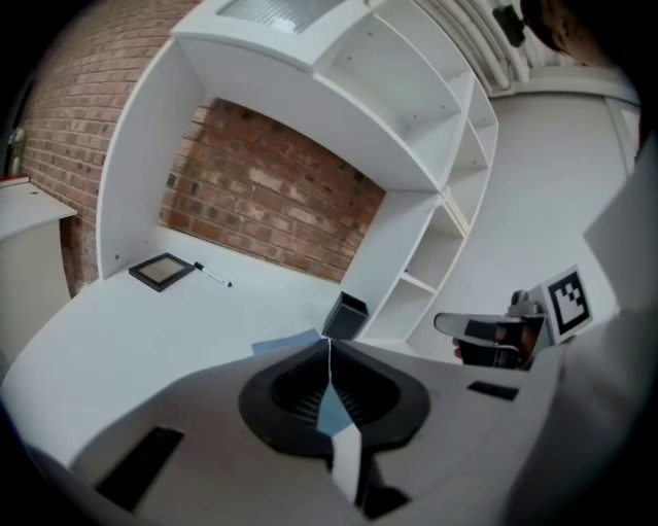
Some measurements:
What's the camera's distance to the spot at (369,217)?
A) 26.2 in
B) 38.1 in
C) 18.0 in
A)
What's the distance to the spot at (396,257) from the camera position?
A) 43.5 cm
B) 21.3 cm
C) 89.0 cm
A)
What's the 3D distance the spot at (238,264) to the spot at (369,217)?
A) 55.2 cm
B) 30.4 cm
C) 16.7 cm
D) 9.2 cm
A)
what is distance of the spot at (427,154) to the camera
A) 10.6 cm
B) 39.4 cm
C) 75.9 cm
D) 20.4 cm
B)
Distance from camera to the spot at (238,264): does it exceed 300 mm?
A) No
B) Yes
B)
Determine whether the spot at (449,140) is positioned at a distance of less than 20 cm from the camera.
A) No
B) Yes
A)
